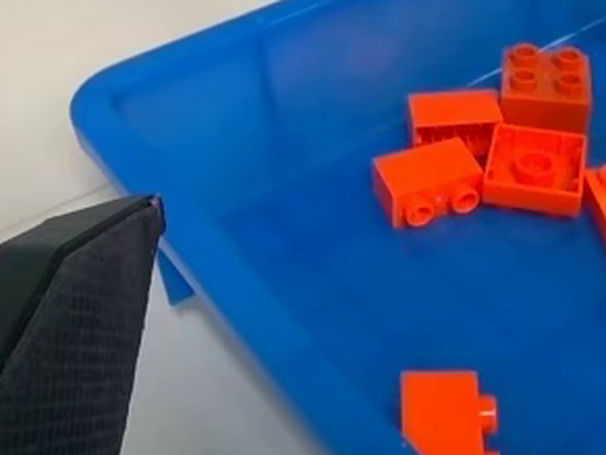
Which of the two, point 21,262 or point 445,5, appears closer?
point 21,262

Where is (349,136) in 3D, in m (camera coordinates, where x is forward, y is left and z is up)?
(0.282, -0.016, 0.032)

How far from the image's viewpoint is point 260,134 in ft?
0.86

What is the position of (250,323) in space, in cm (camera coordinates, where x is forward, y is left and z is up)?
(16.5, 1.0, -1.9)

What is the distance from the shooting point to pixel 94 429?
0.265ft

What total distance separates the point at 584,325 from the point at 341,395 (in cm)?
10.2

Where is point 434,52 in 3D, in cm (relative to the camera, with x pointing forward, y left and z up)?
(28.4, -4.6, 6.2)

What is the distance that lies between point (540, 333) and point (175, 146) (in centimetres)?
11.8

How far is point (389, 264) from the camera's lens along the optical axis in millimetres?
248

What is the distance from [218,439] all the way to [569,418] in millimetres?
89

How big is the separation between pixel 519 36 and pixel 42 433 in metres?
0.27

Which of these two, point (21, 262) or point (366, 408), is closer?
point (21, 262)

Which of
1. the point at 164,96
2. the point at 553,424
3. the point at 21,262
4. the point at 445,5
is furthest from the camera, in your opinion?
the point at 445,5

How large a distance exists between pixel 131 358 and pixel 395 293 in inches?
6.08

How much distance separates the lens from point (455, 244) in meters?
0.25

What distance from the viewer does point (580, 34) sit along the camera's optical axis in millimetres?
321

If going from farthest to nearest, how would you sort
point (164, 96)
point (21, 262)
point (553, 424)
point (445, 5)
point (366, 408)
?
point (445, 5)
point (164, 96)
point (553, 424)
point (366, 408)
point (21, 262)

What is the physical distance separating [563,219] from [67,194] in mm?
166

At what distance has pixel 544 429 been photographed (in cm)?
20.4

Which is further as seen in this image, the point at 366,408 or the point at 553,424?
the point at 553,424

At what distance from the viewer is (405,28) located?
27.1 cm

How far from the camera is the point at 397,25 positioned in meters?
0.27

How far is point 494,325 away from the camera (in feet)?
0.75
